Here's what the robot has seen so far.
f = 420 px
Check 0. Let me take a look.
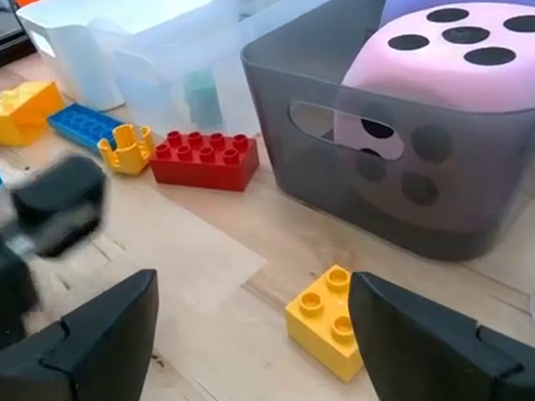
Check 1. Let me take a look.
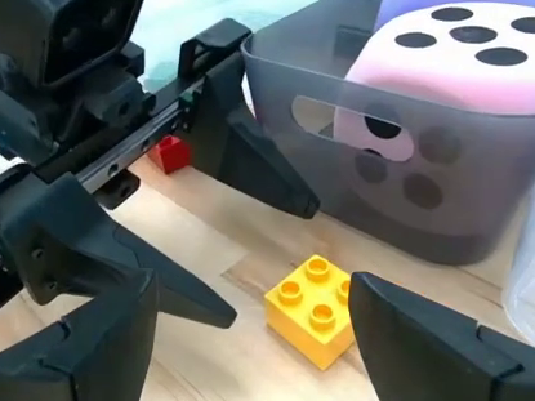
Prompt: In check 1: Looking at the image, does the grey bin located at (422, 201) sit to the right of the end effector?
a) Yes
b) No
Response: a

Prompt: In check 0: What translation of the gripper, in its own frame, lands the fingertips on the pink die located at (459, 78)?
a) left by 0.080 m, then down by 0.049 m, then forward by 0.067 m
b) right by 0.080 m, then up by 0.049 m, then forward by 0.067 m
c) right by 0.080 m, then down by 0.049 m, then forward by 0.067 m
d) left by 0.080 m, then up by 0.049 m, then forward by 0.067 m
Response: b

